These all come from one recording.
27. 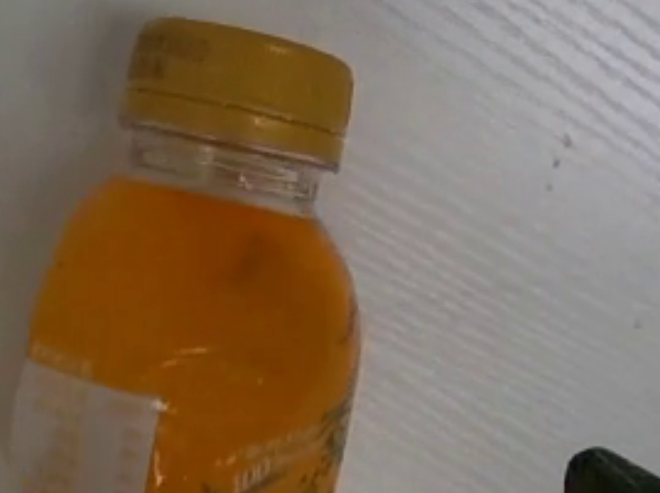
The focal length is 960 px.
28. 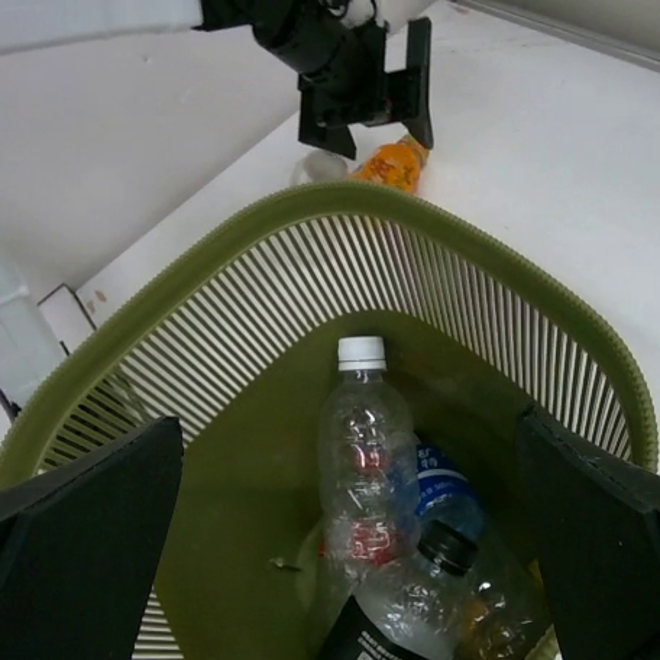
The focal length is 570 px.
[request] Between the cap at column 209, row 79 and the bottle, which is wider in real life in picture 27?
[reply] bottle
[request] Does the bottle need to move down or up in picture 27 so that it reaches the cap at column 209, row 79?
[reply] up
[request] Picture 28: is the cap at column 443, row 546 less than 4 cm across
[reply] Yes
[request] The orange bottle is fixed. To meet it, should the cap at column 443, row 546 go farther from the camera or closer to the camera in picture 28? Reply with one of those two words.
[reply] farther
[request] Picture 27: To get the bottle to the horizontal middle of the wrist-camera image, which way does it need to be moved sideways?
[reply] right
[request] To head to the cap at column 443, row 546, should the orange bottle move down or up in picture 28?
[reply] down
